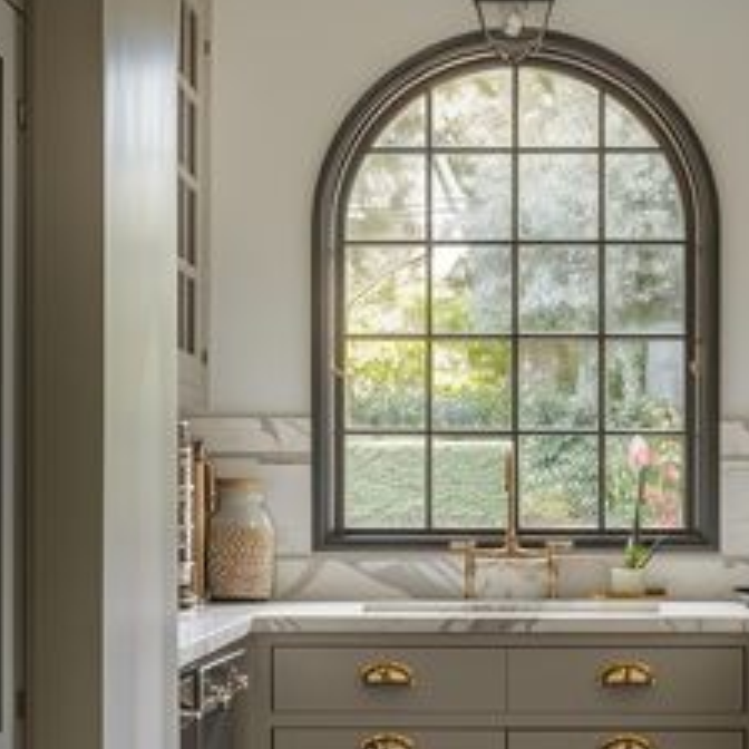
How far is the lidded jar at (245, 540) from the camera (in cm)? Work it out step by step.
Opposite edges: (243, 478), (240, 602)
True size ≈ 32.2 cm
Apparent size = sqrt((243 - 240)^2 + (602 - 478)^2) = 124 px
Focal length ≈ 1790 px
Depth = focal length * true size / apparent size = 1790 * 32.2 / 124 = 464.8 cm
